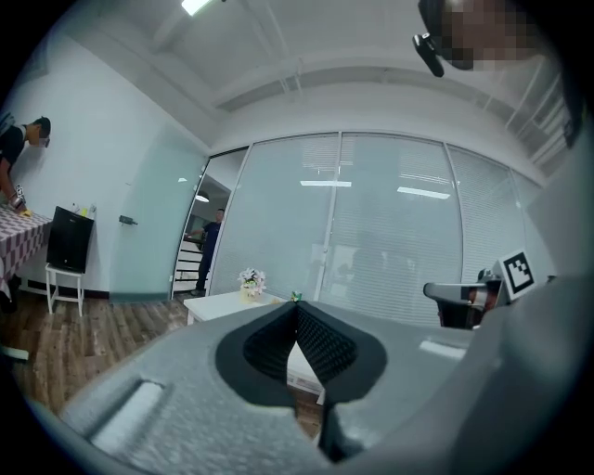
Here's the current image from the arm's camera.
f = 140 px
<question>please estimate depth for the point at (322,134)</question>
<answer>The point at (322,134) sits about 132.1 cm away.</answer>
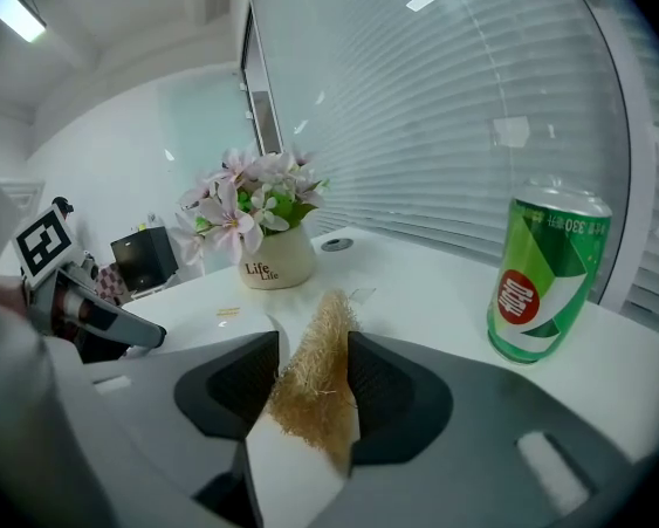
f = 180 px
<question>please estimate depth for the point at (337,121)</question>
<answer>The point at (337,121) sits about 40.0 cm away.</answer>
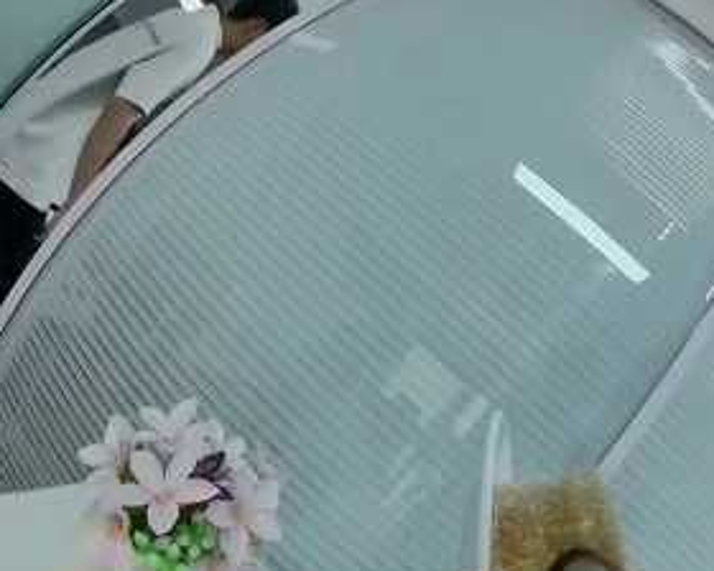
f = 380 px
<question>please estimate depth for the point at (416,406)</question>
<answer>The point at (416,406) sits about 58.1 cm away.</answer>
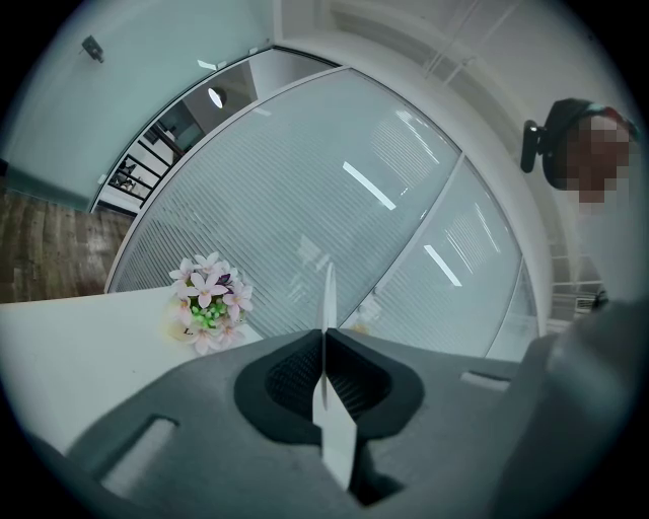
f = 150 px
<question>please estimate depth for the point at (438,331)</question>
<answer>The point at (438,331) sits about 63.6 cm away.</answer>
